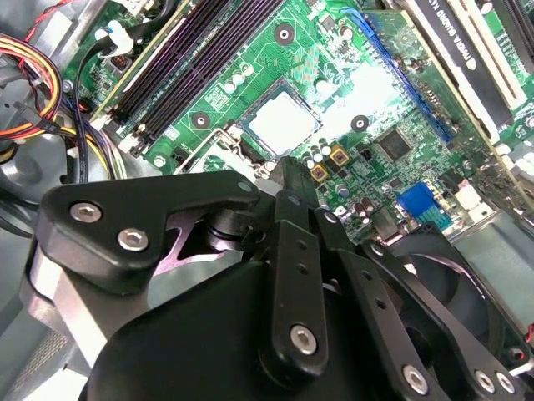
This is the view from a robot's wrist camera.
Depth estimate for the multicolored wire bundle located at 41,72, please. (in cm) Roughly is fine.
19cm from the camera.
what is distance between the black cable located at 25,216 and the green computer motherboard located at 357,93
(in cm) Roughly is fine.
27cm
